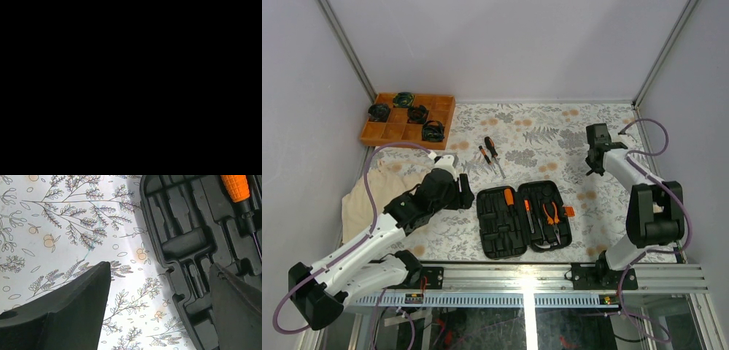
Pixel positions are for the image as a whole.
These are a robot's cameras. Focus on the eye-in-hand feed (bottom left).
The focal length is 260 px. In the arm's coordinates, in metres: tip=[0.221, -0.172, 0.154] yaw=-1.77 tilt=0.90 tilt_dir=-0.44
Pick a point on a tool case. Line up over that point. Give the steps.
Tool case: at (173, 216)
Spot straight below the gripper: (123, 251)
Gap right in the image: about 0.050 m
Gap up in the image: about 0.039 m
Image right, in the arm's axes = (cos(yaw), sin(yaw)) = (cos(-1.77), sin(-1.77)) = (-0.198, -0.980)
Image up, in the arm's axes = (-sin(yaw), cos(yaw)) = (0.980, -0.198)
Move = gap right * image right + gap up * image up = 0.050 * (-0.198, -0.980) + 0.039 * (0.980, -0.198) = (0.028, -0.057) m
New position = tip + move = (0.221, -0.172) + (0.028, -0.057) = (0.249, -0.229) m
Length of the move = sqrt(0.028^2 + (-0.057)^2) = 0.064 m
Already lined up (within 0.02 m)? 0.064 >= 0.02, so no
